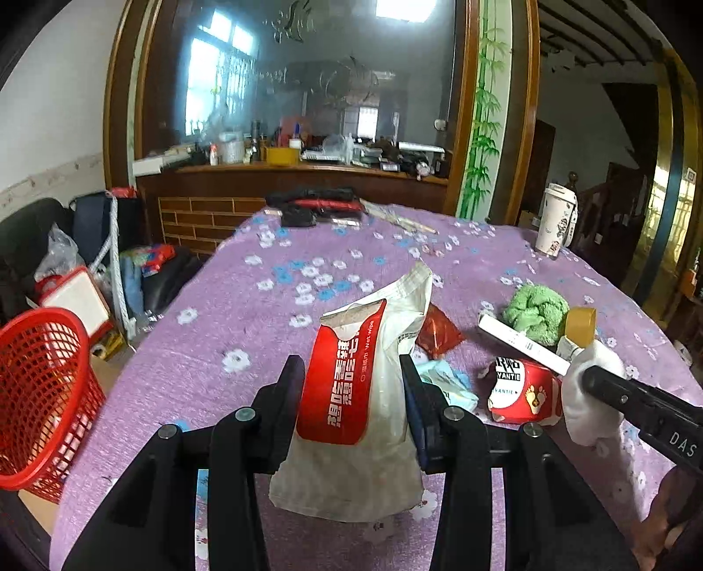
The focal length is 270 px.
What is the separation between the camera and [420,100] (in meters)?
0.772

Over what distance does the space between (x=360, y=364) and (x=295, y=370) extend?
0.026m

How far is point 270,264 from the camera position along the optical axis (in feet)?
1.164

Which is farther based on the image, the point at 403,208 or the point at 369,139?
the point at 369,139

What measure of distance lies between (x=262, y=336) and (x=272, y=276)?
4.37 inches

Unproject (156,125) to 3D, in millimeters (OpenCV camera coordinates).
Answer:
(-829, -714, 763)

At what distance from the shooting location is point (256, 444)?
6.7cm

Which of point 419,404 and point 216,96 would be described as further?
point 216,96

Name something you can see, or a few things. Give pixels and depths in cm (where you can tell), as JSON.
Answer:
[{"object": "purple floral tablecloth", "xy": [245, 315], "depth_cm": 25.8}, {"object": "red-and-white wet wipe packet", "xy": [360, 386], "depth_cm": 9.5}, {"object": "red basket", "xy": [39, 395]}]

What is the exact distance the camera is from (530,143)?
0.685 metres

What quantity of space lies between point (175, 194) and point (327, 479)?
3.564ft

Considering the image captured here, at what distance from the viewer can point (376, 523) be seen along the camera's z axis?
113 mm

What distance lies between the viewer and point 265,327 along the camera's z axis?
0.816ft

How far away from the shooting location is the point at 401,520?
0.369 ft

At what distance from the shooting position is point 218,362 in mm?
201

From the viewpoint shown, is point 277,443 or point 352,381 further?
point 352,381

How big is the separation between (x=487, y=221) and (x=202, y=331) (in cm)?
110.3

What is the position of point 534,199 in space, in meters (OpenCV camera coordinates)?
(3.058, -1.541, 3.522)
